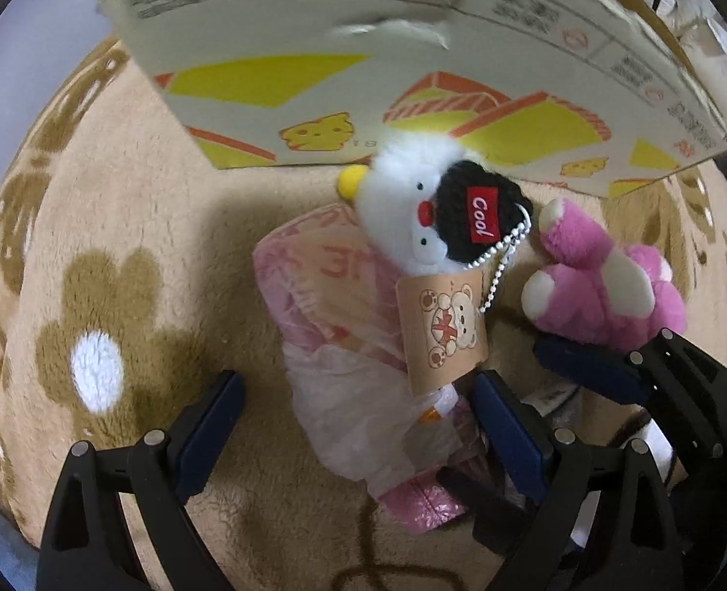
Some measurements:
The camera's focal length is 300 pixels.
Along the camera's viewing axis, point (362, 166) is 0.117 meters out.
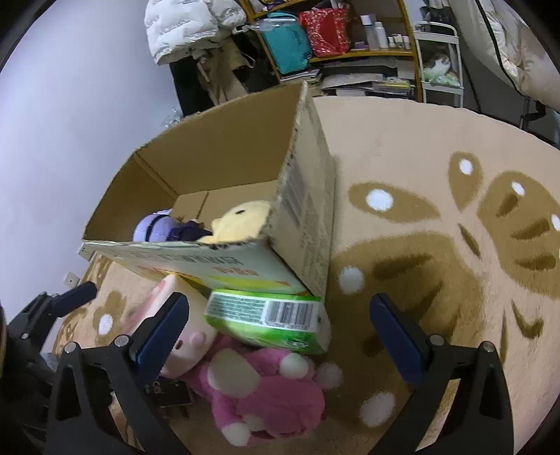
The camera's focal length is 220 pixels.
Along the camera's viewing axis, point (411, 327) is 0.071 meters out.
